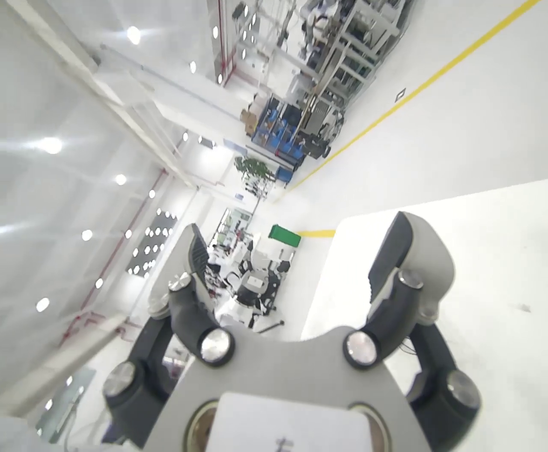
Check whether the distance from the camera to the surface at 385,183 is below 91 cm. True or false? False.
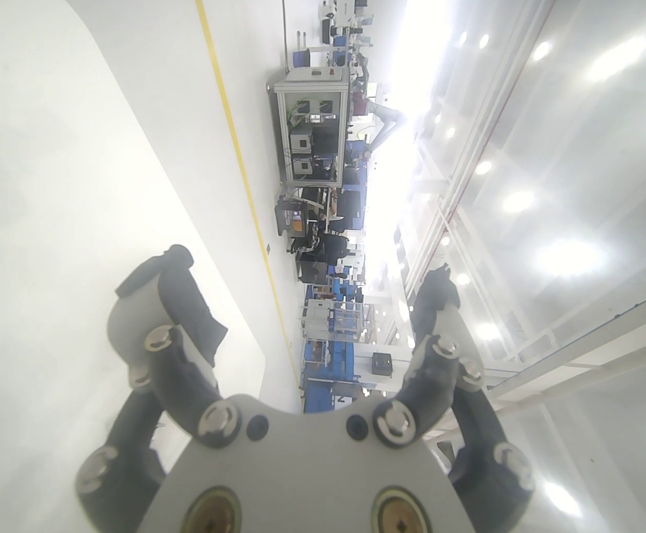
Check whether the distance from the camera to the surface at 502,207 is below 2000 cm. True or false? True.
